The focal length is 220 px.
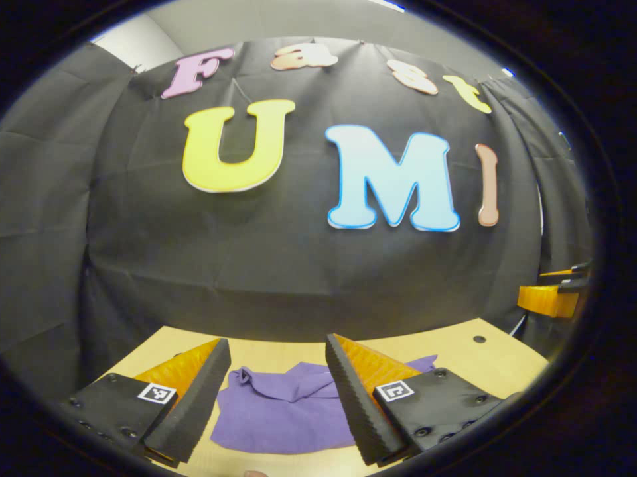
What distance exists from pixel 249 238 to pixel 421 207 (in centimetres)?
48.2

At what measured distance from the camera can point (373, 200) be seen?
0.542 meters

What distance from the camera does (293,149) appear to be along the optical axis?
543mm

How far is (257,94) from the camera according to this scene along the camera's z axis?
21.62 inches

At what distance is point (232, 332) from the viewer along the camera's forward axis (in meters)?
0.551

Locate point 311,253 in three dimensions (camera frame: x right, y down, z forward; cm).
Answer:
(-1.7, 4.4, 54.6)

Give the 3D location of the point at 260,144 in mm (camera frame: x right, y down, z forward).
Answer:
(-155, -310, 541)

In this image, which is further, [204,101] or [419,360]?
[204,101]

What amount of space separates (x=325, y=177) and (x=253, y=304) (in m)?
0.439

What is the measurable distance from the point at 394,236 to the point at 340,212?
16.5cm

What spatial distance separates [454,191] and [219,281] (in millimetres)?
763

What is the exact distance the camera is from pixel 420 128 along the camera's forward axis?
0.550 meters

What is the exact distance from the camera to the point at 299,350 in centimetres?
53.2

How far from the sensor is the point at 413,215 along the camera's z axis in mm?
540

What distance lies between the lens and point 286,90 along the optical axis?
1.816ft

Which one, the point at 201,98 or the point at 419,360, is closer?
the point at 419,360

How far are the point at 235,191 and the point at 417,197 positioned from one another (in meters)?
0.505

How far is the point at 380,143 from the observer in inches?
21.30

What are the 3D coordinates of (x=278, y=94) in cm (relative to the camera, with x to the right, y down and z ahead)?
(-10.3, -55.6, 55.2)

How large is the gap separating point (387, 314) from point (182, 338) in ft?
2.069

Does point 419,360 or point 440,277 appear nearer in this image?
point 419,360
